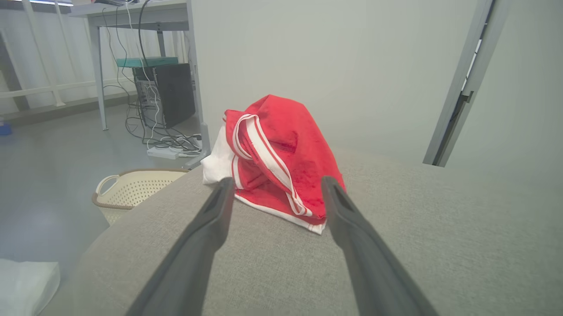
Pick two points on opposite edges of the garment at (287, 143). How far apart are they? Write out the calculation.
Physical size ≈ 15.8 cm
Edges: (257, 209), (305, 107)
Size in pixels = √((305 - 257)² + (209 - 107)²) = 113 px
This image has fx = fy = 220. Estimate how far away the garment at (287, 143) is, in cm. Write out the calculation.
Depth = focal length × physical size / size in pixels = 220 × 15.8 / 113 = 30.8 cm
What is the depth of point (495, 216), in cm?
28.3
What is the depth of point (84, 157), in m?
1.361
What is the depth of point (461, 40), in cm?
55.4
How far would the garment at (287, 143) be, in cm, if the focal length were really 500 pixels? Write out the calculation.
Depth = focal length × physical size / size in pixels = 500 × 15.8 / 113 = 69.9 cm
